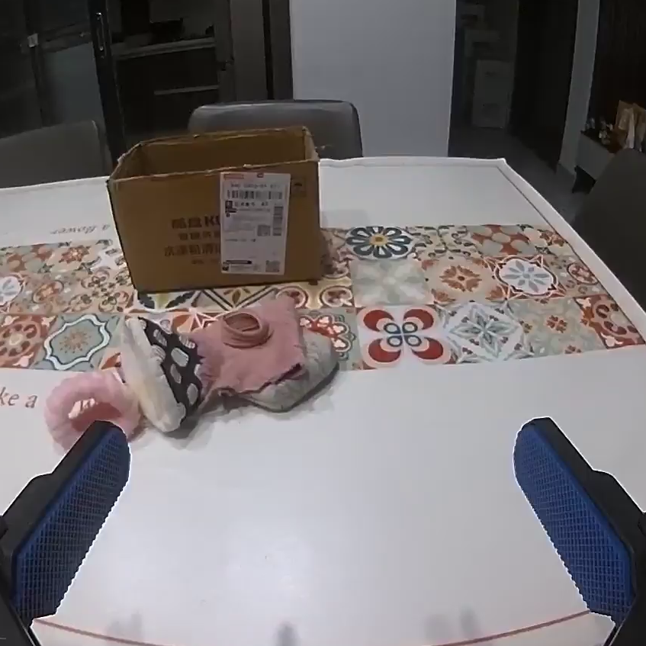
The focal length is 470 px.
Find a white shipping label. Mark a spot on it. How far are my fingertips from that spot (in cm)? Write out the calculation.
Where the fingertips would meet: at (324, 414), depth ≈ 12.9 cm
White shipping label: at (252, 202), depth ≈ 49.8 cm
Forward = object depth - fingertip depth = 49.8 - 12.9 = 36.9 cm
Right of the fingertips ≈ -7.4 cm
Down from the fingertips ≈ -12.5 cm
Distance = √(forward² + right² + down²) = √(36.9² + (-7.4)² + (-12.5)²) = 39.7 cm
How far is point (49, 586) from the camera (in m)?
0.064
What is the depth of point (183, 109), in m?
3.425
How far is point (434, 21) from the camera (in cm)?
145.4
